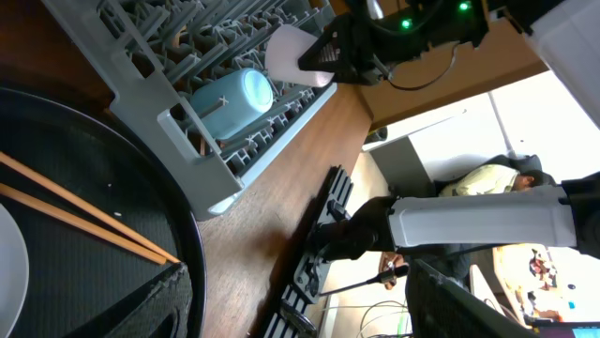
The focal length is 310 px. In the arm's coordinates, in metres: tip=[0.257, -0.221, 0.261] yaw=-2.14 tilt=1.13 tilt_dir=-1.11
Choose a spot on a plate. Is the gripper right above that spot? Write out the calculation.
Plate: pixel (17, 278)
Going straight down, the gripper lands at: (62, 294)
Gap right in the picture ≈ -0.035 m
Gap up in the picture ≈ 0.010 m
Picture right, in the arm's axes = (cos(yaw), sin(yaw)) = (cos(-2.14), sin(-2.14)) = (-0.539, -0.842)
Picture up, in the arm's axes = (-sin(yaw), cos(yaw)) = (0.842, -0.539)
Move = gap right × picture right + gap up × picture up = -0.035 × (-0.539, -0.842) + 0.010 × (0.842, -0.539) = (0.027, 0.024) m
Target = tip + move = (0.257, -0.221) + (0.027, 0.024) = (0.284, -0.197) m
Length of the move = √(0.027² + 0.024²) = 0.036 m
Lined up (within 0.02 m)? 0.036 ≥ 0.02, so no
